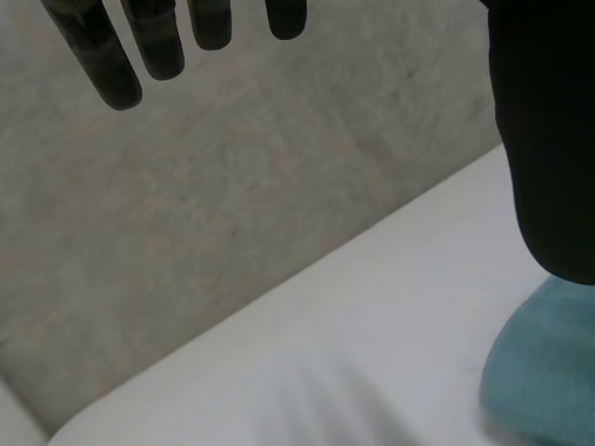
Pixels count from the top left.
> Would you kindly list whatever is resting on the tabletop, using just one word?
Cloth
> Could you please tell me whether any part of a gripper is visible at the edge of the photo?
Yes, it is.
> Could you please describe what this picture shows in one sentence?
Black gripper fingers reach in from the top and right over a smooth white surface with a teal, cloth-like item at its lower right, and a mottled grey floor lies beyond.
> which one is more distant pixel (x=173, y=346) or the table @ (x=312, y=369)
Pixel (x=173, y=346)
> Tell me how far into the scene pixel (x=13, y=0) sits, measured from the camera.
55.7cm
